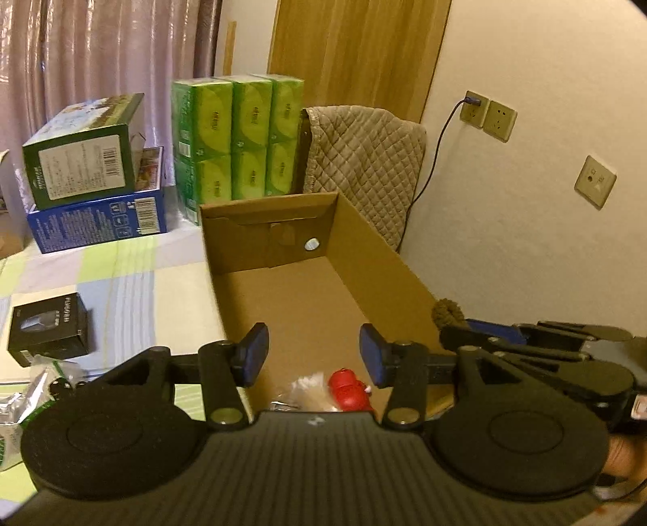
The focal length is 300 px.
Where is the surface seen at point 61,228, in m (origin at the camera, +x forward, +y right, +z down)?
(0.397, -0.454, -0.051)

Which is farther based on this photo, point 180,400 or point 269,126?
point 269,126

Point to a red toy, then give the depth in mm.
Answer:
(347, 389), 307 mm

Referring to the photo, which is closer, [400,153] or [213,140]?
[213,140]

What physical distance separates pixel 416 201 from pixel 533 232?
42.0cm

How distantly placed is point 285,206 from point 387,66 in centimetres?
55.6

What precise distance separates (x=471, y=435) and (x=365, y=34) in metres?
0.81

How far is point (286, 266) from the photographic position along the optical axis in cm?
50.1

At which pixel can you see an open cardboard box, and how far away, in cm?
(376, 259), 39.6 cm

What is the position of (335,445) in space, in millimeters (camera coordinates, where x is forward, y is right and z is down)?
(52, 4, 38)

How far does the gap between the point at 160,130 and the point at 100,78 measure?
431 millimetres

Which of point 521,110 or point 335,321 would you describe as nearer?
point 335,321

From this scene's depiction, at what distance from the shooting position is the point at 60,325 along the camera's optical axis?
277 millimetres

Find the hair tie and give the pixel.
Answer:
[447, 314]

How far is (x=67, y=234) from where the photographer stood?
0.41 metres

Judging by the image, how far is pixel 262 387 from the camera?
334 mm

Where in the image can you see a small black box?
(49,330)

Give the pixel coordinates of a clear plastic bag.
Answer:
(305, 391)

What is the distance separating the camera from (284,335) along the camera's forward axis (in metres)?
0.40

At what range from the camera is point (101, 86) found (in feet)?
3.13

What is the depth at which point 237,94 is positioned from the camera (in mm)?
447

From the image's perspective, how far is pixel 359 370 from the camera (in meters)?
0.37
